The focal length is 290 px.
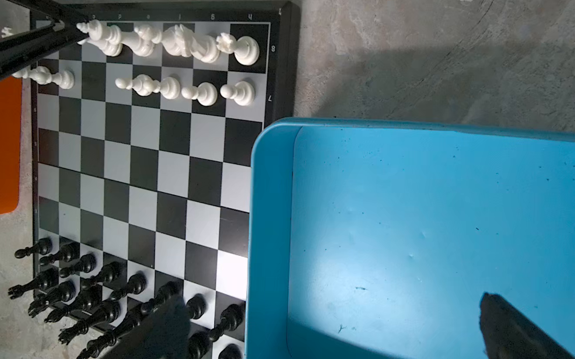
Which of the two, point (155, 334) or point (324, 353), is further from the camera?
point (324, 353)

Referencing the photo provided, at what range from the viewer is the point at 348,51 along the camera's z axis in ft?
0.621

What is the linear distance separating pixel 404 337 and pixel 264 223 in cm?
12.0

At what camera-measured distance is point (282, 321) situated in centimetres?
23.5

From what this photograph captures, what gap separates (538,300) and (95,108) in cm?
36.1

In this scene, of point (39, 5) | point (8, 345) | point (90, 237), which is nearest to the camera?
point (39, 5)

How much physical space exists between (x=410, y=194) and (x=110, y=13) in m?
0.280

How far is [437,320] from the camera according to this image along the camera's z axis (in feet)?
0.621

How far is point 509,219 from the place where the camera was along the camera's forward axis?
159 mm

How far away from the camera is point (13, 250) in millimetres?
411

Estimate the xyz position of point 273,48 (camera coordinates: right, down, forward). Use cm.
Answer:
(-0.9, -8.5, 19.7)

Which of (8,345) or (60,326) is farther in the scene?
(8,345)

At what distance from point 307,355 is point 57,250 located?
26.9 cm

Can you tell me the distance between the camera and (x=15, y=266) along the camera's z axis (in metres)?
0.413

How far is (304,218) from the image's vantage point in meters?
0.222

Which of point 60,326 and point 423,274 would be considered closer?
point 423,274

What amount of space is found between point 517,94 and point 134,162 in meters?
0.290

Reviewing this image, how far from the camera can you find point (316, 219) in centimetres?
21.8

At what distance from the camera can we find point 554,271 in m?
0.153

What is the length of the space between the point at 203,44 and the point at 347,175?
13.1 centimetres

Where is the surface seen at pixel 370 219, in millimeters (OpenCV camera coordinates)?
(58, 25, 199)

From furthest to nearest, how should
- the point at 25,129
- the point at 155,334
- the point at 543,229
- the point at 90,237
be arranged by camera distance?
the point at 25,129 > the point at 90,237 > the point at 543,229 > the point at 155,334

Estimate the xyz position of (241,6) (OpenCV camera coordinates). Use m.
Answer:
(-0.031, -0.115, 0.203)
